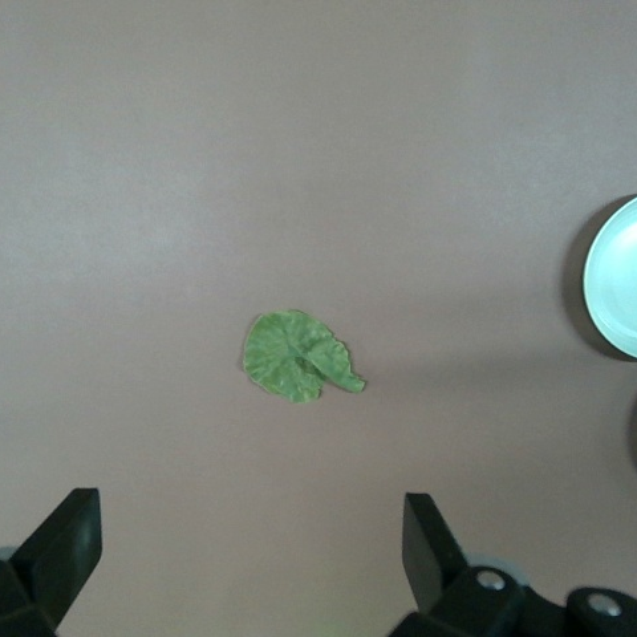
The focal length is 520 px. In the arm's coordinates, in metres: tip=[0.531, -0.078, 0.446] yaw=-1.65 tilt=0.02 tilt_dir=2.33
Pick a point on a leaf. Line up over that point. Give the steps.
Leaf: at (291, 354)
Going straight down, the gripper lands at: (283, 337)
Gap right in the image ~ 0.010 m
Gap up in the image ~ -0.020 m
Image right, in the arm's axes = (cos(yaw), sin(yaw)) = (cos(-1.65), sin(-1.65)) = (-0.079, -0.997)
Image up, in the arm's axes = (-sin(yaw), cos(yaw)) = (0.997, -0.079)
Move = gap right * image right + gap up * image up = 0.010 * (-0.079, -0.997) + (-0.020) * (0.997, -0.079) = (-0.021, -0.008) m
Goal = tip + move = (0.531, -0.078) + (-0.021, -0.008) = (0.510, -0.086) m
Distance to move = sqrt((-0.021)**2 + (-0.008)**2) = 0.022 m
Lined up before moving (within 0.02 m)? 0.022 >= 0.02, so no
